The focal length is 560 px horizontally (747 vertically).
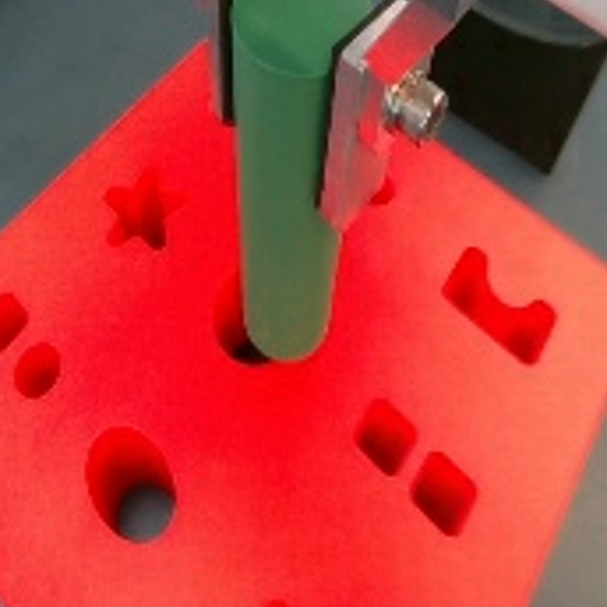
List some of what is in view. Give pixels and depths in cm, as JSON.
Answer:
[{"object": "green round peg", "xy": [284, 167], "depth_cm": 13.4}, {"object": "red block", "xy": [26, 397], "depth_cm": 21.3}]

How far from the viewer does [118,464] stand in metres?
0.221

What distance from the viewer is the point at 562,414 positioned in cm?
21.8

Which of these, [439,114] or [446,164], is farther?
[446,164]

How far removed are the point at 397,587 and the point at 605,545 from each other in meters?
0.114

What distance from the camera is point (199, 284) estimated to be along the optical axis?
0.230 meters

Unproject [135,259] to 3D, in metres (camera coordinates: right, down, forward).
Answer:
(-0.072, -0.014, 0.233)

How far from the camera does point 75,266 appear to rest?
0.230 m

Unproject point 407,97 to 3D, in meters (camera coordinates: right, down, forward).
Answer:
(0.021, -0.031, 0.111)

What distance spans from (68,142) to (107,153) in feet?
0.281

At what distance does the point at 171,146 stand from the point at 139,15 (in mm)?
159

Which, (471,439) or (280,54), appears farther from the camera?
(471,439)

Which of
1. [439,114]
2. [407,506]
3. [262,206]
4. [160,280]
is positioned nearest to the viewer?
[439,114]

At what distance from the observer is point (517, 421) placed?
0.216 m

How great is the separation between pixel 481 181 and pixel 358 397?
104 millimetres

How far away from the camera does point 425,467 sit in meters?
0.215

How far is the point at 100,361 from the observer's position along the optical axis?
213 mm

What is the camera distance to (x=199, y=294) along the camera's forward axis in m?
0.228
